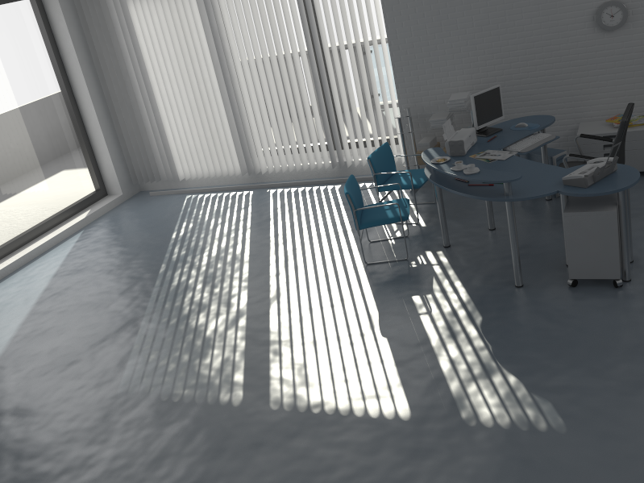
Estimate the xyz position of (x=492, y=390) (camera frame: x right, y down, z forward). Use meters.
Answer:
(1.04, 0.92, 4.40)

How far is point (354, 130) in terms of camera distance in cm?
908

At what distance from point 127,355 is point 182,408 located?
3.61 feet

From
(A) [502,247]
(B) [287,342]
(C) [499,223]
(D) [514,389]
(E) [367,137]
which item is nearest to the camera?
(D) [514,389]

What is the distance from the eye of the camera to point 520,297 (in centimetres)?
534

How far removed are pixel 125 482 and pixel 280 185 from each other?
5.30 meters

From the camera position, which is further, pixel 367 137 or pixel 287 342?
pixel 367 137

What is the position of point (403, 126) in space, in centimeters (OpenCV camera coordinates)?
(93, -132, 818)

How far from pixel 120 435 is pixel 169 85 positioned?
5.65m

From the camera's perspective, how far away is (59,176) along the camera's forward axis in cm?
939

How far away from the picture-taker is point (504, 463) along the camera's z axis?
3811mm

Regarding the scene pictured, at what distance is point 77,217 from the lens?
9420mm

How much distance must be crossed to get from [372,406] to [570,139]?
435cm

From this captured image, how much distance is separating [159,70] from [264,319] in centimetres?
459

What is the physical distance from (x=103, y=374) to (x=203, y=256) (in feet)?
6.99

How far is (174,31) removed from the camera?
8929mm

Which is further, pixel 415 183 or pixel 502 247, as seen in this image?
pixel 415 183

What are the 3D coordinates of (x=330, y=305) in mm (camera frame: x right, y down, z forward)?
(73, 522, 5874)

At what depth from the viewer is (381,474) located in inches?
155

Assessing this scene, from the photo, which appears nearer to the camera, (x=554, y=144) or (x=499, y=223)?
(x=499, y=223)

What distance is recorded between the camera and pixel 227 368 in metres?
5.30

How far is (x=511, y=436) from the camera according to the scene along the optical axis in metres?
3.99

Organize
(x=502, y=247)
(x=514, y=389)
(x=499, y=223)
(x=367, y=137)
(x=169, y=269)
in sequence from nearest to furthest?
(x=514, y=389) → (x=502, y=247) → (x=499, y=223) → (x=169, y=269) → (x=367, y=137)
